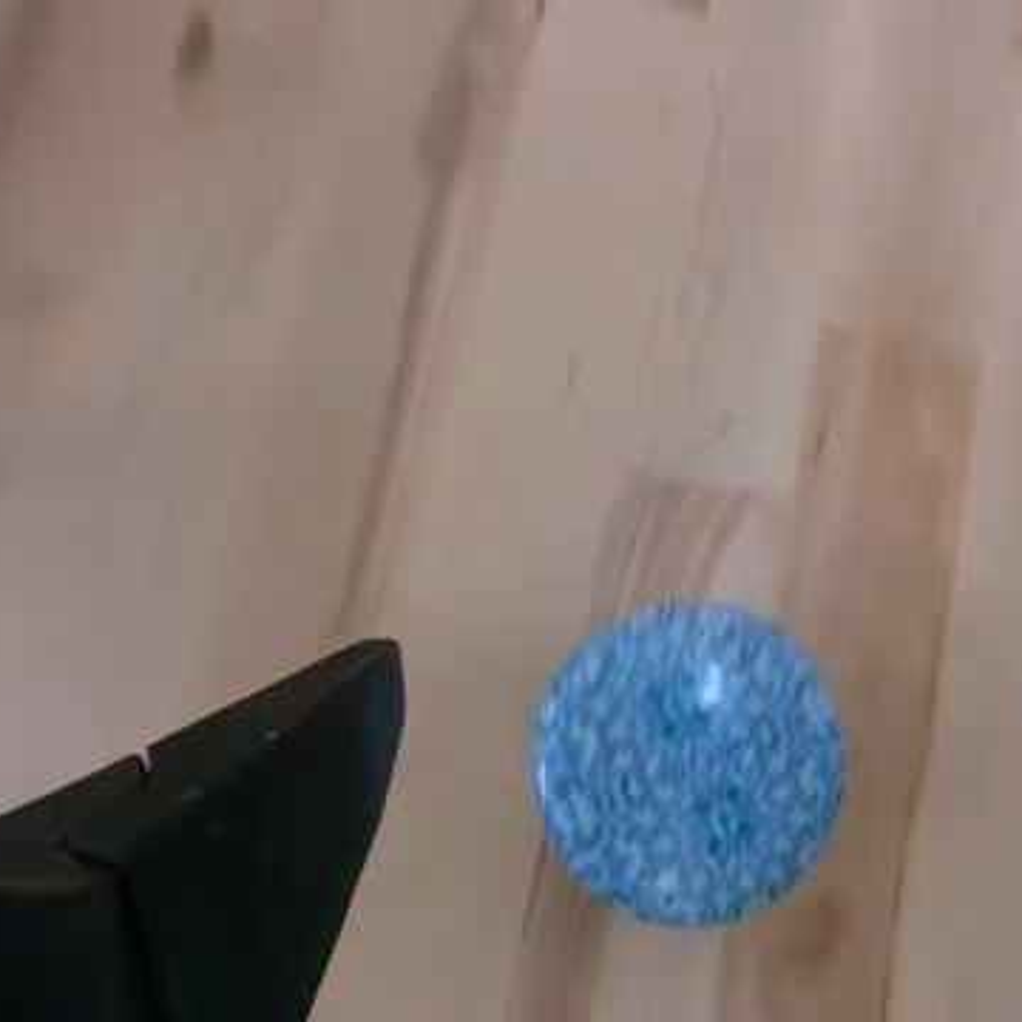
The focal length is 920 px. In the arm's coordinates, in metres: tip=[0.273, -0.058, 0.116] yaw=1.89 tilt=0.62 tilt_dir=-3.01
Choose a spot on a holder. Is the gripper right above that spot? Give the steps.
Holder: at (691, 765)
Going straight down, the gripper lands at: (644, 713)
Gap right in the image: about 0.010 m
Gap up in the image: about -0.009 m
Image right, in the arm's axes = (cos(yaw), sin(yaw)) = (cos(1.89), sin(1.89)) = (-0.314, 0.949)
Image up, in the arm's axes = (-sin(yaw), cos(yaw)) = (-0.949, -0.314)
Move = gap right * image right + gap up * image up = 0.010 * (-0.314, 0.949) + (-0.009) * (-0.949, -0.314) = (0.005, 0.012) m
Goal = tip + move = (0.273, -0.058) + (0.005, 0.012) = (0.278, -0.046) m
Distance to move = sqrt(0.005^2 + 0.012^2) = 0.013 m
Lined up (within 0.02 m)? 0.013 < 0.02, so yes
